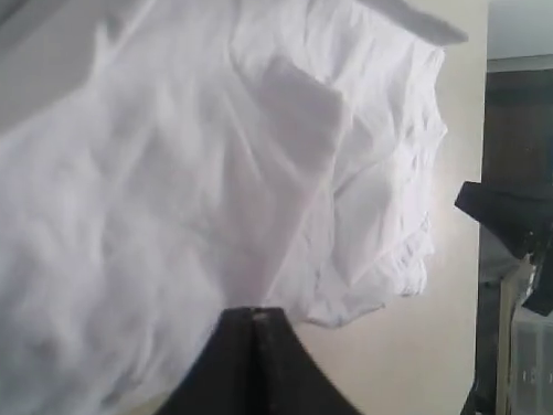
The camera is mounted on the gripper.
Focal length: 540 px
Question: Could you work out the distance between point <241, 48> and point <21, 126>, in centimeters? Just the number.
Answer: 12.3

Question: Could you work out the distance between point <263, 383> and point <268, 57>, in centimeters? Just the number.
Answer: 20.4

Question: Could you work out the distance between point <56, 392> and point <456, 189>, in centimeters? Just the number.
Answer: 74.2

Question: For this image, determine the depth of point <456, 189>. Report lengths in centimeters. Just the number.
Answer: 81.8

